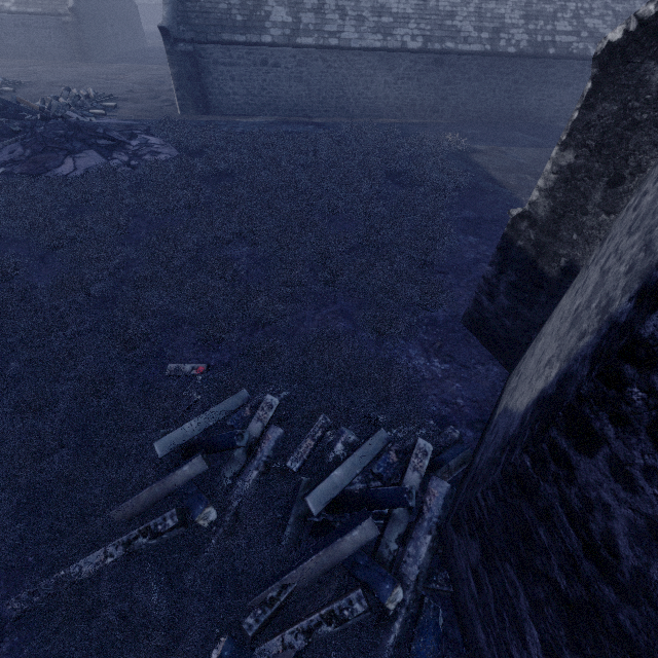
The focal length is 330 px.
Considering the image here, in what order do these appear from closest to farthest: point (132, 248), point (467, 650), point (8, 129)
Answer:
point (467, 650)
point (132, 248)
point (8, 129)

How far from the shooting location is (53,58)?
26.9 metres

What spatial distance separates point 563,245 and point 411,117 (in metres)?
16.8

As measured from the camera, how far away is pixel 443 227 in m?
8.15

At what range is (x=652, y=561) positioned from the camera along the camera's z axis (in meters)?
1.36

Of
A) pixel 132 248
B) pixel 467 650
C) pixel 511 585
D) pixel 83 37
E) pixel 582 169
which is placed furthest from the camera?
pixel 83 37

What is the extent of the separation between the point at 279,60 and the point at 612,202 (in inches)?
679

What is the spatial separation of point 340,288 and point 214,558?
4.94 m

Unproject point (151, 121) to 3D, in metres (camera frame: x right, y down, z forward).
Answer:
(-8.25, -9.63, 15.30)

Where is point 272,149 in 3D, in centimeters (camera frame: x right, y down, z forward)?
(-208, -666, 1221)

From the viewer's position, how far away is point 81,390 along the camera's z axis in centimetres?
450

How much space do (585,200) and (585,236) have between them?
1.33 feet

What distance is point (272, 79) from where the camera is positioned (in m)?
16.0

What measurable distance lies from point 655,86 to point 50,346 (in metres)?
8.04

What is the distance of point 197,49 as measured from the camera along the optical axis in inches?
591

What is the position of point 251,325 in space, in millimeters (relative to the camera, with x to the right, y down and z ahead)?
(-1396, -65, 5918)

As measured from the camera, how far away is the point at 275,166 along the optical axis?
36.6 feet

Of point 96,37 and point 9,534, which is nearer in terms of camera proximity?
point 9,534

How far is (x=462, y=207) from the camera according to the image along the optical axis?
9.98 metres

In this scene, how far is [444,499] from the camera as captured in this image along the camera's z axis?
352 centimetres

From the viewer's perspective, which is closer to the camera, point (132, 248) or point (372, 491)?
point (372, 491)

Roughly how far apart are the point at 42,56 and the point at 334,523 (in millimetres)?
40909

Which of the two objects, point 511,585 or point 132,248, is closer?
point 511,585
